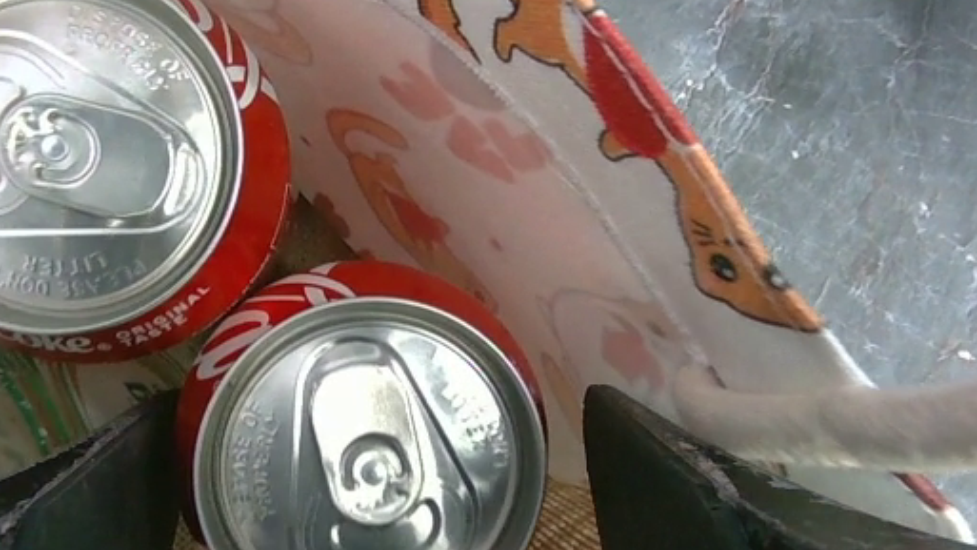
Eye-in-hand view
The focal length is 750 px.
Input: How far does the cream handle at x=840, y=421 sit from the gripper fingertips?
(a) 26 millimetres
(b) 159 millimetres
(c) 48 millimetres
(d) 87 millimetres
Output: (d) 87 millimetres
